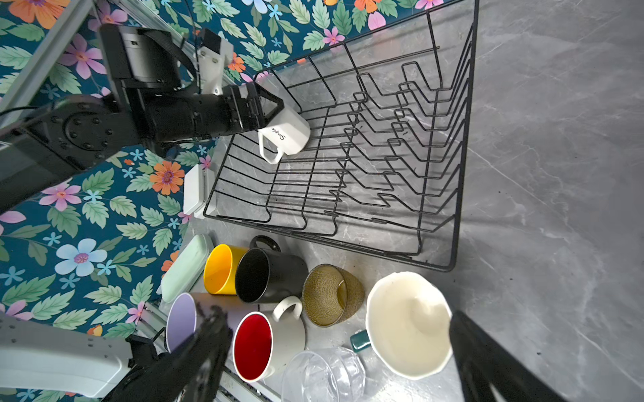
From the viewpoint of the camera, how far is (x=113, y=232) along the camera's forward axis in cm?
61.8

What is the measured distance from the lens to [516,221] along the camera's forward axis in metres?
0.283

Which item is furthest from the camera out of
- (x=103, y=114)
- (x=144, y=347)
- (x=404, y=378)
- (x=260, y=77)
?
(x=260, y=77)

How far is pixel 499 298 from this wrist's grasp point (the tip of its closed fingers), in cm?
26.8

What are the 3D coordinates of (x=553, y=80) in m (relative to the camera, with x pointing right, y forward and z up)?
(0.299, 0.310, 0.148)

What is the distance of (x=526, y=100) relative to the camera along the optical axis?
0.321 m

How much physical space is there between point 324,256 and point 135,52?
0.364 meters

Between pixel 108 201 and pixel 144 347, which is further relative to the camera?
pixel 108 201

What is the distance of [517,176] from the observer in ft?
0.976

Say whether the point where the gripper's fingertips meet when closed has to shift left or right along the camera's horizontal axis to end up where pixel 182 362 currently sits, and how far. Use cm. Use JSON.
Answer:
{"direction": "left", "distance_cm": 4.4}

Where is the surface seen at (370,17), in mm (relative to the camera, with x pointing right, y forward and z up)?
(78, 534, 393)

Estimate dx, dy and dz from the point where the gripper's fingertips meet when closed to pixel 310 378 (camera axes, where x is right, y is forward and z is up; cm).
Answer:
(-4.0, 25.2, -21.5)

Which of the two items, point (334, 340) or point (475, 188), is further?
point (334, 340)

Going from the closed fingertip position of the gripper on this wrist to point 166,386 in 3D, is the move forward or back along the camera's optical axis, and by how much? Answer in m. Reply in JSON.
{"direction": "back", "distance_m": 0.035}

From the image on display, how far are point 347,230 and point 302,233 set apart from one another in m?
0.094

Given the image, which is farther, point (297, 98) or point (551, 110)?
point (297, 98)

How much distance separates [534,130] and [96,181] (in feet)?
3.093

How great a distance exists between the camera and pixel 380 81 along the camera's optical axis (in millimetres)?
474

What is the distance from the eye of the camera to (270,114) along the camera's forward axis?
1.259ft

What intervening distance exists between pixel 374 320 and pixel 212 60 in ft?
1.318

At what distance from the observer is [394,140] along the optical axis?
402 mm

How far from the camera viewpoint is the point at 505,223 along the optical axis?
288 mm

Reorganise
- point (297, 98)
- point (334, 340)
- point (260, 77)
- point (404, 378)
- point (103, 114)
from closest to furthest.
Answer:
point (103, 114)
point (404, 378)
point (334, 340)
point (297, 98)
point (260, 77)

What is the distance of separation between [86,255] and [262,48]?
70.9 cm

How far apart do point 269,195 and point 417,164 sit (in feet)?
1.052

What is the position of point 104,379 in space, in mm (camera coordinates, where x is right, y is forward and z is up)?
(-343, 333, -256)

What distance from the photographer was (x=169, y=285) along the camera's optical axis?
1.842ft
